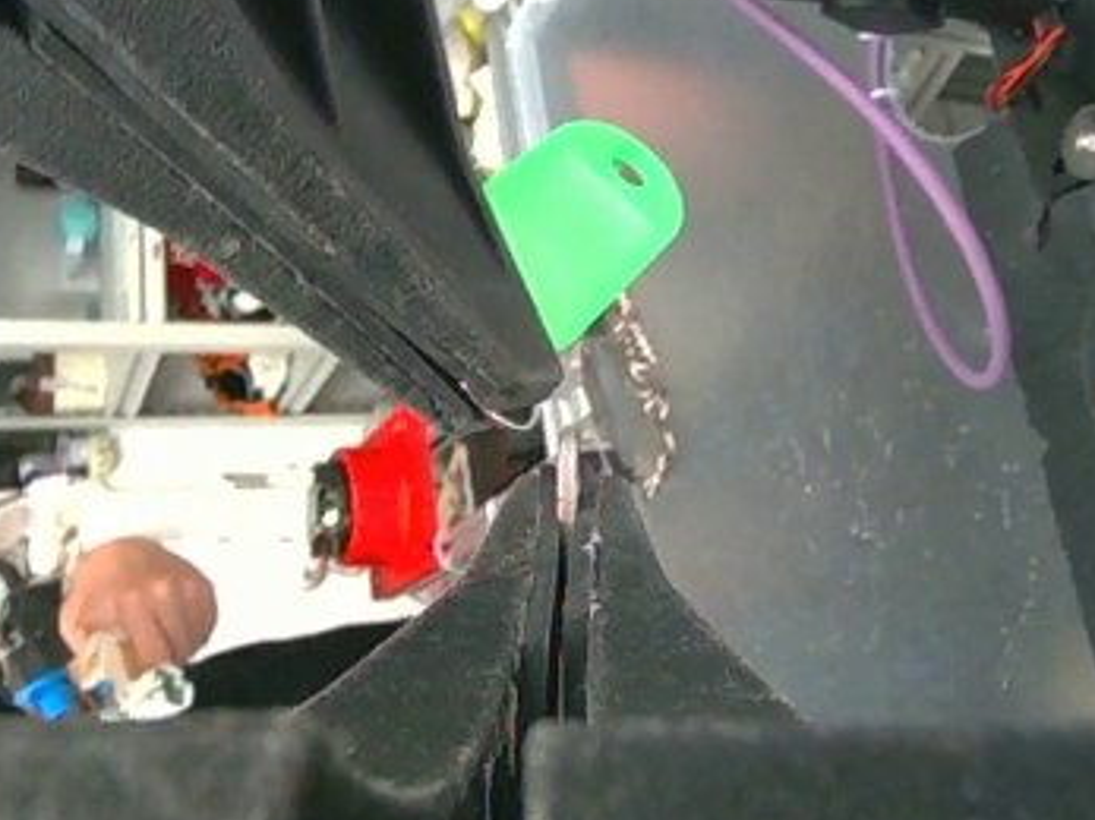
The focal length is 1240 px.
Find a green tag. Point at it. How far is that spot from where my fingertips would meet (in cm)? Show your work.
Where the fingertips would meet: pixel (579, 499), depth ≈ 14.9 cm
Green tag: pixel (591, 203), depth ≈ 16.5 cm
Ahead = object depth − fingertip depth = 16.5 − 14.9 = 1.6 cm
Right of the fingertips ≈ 0.1 cm
Down from the fingertips ≈ -3.7 cm
Straight-line distance = √(ahead² + right² + down²) = √(1.6² + 0.1² + (-3.7)²) = 4.0 cm
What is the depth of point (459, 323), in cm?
12.8
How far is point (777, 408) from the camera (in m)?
0.694
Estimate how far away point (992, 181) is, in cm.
55.3
